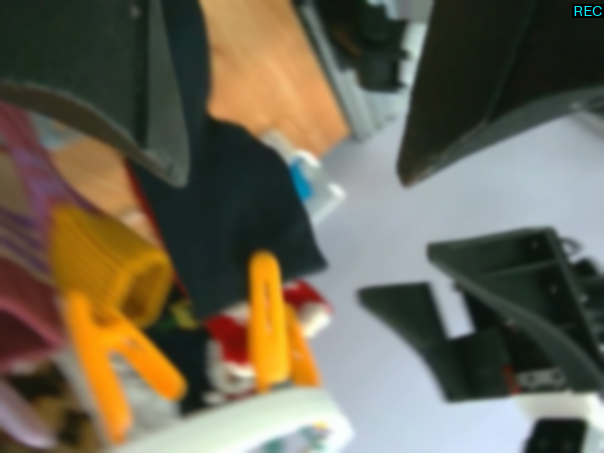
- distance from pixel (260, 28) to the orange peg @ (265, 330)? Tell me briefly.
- Close to 18.5 in.
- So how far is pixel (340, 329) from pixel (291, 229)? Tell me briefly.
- Best guess: 22.1 in.
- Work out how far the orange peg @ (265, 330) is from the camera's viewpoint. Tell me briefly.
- That's 7.2 in.
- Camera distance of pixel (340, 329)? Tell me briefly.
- Estimated at 29.2 in.
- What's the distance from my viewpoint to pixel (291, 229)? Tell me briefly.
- I'd say 8.6 in.
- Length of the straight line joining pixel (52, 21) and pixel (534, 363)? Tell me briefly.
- Close to 13.2 in.
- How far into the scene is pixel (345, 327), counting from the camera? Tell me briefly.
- Roughly 29.1 in from the viewpoint.
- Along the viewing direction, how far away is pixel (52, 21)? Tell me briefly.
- About 2.3 in.
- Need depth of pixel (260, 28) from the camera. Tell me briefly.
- Maybe 21.0 in.
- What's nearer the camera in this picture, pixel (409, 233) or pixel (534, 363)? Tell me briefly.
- Pixel (534, 363) is nearer the lens.
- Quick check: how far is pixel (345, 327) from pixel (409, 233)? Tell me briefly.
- approx 8.2 in
